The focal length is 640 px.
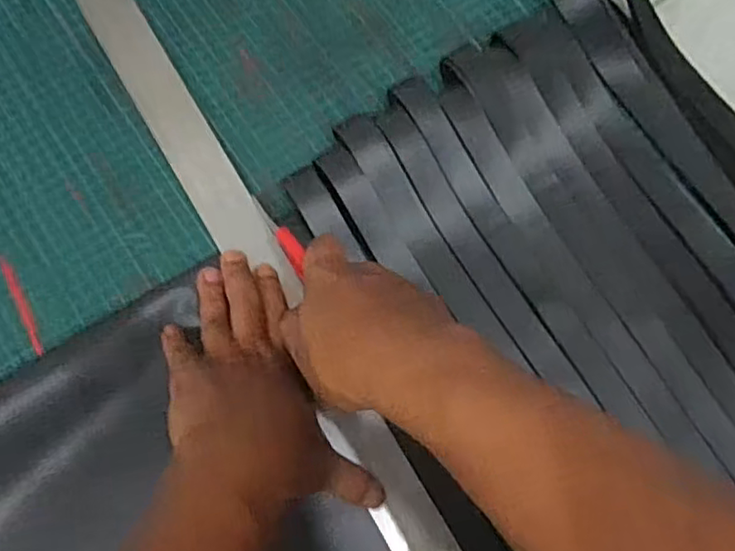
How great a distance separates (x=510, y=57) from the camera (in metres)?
0.465

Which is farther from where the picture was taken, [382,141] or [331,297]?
[382,141]

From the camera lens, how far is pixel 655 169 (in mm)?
479

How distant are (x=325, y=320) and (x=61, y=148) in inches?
10.68

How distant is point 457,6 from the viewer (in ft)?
1.666

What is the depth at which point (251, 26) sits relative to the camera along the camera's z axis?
0.492 m

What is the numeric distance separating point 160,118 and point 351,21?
16.7cm

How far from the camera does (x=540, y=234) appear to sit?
1.504 ft

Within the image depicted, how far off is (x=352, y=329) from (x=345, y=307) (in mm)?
19

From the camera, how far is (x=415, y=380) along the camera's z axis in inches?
10.75

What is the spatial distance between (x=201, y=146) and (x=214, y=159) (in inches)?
0.53

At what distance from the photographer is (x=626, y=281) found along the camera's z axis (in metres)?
0.456

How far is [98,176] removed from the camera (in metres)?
0.458

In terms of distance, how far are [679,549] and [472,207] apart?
285 mm

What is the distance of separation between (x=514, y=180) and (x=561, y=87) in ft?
0.256

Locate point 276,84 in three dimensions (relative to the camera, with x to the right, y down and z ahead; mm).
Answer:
(-69, -144, 482)

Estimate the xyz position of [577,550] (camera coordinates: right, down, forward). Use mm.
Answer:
(69, 90, 216)

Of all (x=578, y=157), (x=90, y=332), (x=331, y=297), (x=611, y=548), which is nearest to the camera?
(x=611, y=548)

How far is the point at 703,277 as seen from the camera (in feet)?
1.509

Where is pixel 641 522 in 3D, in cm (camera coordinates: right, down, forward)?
(8.8, 8.0, 21.4)

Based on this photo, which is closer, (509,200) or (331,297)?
(331,297)

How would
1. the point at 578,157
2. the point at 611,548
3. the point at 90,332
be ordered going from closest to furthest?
the point at 611,548, the point at 90,332, the point at 578,157

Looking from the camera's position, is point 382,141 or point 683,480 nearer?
point 683,480
